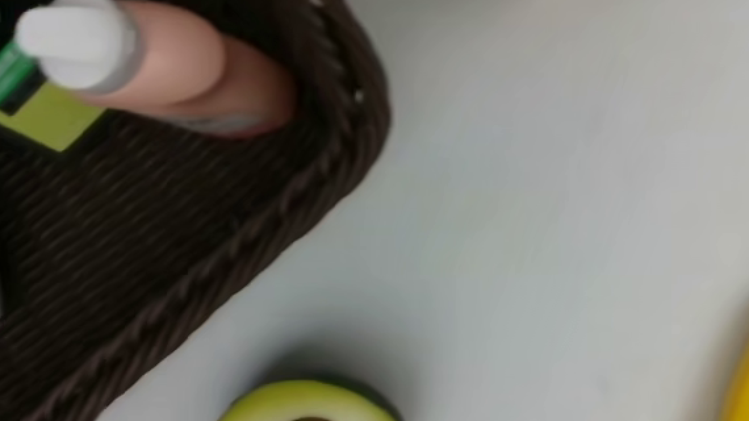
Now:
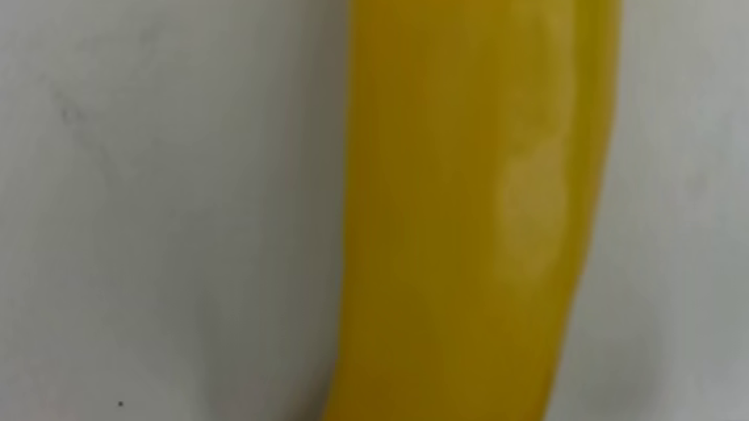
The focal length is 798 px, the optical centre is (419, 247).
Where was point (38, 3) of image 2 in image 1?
[607, 360]
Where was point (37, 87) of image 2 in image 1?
[595, 386]
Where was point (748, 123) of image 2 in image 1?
out of view
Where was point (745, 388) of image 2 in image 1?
out of view
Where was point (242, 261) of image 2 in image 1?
out of view
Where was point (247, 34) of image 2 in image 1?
[676, 389]
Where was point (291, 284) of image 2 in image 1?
out of view
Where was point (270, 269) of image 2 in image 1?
out of view
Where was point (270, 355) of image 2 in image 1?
out of view
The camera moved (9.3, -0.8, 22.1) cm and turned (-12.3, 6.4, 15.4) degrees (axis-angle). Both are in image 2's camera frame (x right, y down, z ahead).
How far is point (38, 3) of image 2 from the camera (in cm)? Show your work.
Same point in image 1: (607, 360)
Lens distortion: small
Without the rotation = (607, 360) rotated by (12.3, -6.4, -15.4) degrees = (515, 148)
Shift in x = 515 - 38 = 477 px
Pixels from centre = 515 - 419 = 96 px
Depth = (focal length × move right - pixels from centre × move ahead) / shift = (798 × 9.3 - 96 × 22.1) / 477 = (7421.4 - 2121.6) / 477 = 5299.8 / 477 = 11.1 cm
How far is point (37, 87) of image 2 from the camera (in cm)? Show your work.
Same point in image 1: (595, 386)
Lens distortion: small
Without the rotation = (595, 386) rotated by (12.3, -6.4, -15.4) degrees = (510, 176)
Shift in x = 510 - 37 = 473 px
Pixels from centre = 510 - 419 = 91 px
Depth = (focal length × move right - pixels from centre × move ahead) / shift = (798 × 9.3 - 91 × 22.1) / 473 = (7421.4 - 2011.1) / 473 = 5410.3 / 473 = 11.4 cm
